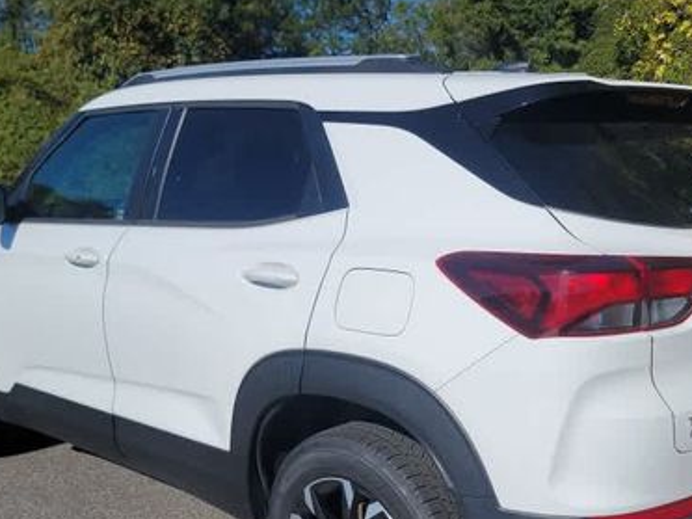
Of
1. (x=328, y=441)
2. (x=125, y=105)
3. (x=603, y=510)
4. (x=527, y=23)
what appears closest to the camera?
(x=603, y=510)

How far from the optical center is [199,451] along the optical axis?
311 cm

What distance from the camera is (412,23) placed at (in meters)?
64.7

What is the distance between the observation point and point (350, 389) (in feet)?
8.33

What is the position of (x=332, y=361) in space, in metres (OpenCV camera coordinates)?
(-0.04, 0.29, 2.59)

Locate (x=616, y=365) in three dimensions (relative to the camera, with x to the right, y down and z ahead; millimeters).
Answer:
(656, 256, 2194)

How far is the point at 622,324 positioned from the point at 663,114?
98 centimetres

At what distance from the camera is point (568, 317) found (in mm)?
2209

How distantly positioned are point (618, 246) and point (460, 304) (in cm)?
42

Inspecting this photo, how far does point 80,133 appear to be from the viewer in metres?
4.05

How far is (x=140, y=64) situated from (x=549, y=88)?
3284 centimetres

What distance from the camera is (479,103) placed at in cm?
260

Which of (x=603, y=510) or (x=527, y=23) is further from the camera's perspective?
(x=527, y=23)

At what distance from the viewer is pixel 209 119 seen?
11.1 feet

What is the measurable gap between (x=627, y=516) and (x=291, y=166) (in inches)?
59.2

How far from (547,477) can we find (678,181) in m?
0.98

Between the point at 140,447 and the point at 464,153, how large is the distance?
5.45ft

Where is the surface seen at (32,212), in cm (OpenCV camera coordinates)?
(-133, -19, 411)

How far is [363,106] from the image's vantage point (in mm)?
2843

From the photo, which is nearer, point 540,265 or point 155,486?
point 540,265

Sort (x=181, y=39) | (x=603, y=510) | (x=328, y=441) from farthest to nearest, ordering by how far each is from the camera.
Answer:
(x=181, y=39) → (x=328, y=441) → (x=603, y=510)

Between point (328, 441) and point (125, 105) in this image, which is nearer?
point (328, 441)

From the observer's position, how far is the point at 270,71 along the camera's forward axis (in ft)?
11.0
